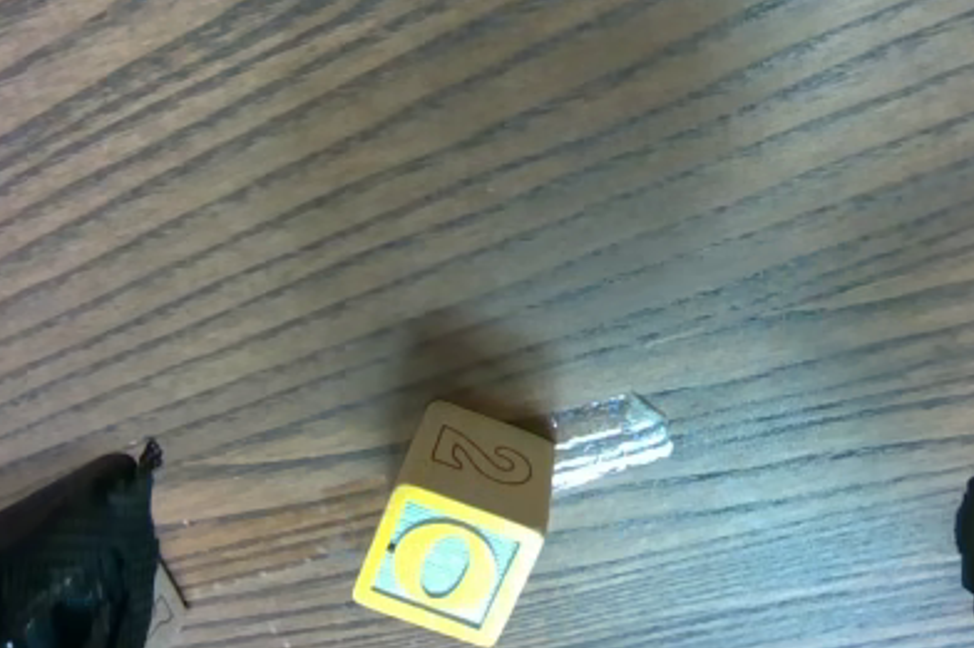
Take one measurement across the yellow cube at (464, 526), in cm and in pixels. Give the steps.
True size ≈ 2.9 cm
Edge pixels: (391, 498), (535, 553)
Size in pixels = sqrt((535 - 391)^2 + (553 - 498)^2) = 154 px
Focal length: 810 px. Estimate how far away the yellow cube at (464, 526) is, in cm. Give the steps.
Distance = focal length * true size / size in pixels = 810 * 2.9 / 154 = 15.3 cm
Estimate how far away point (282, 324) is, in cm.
17.2
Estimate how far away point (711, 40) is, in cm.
14.9
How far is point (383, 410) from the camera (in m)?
0.177
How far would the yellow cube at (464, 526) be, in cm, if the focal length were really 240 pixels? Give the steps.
Distance = focal length * true size / size in pixels = 240 * 2.9 / 154 = 4.5 cm
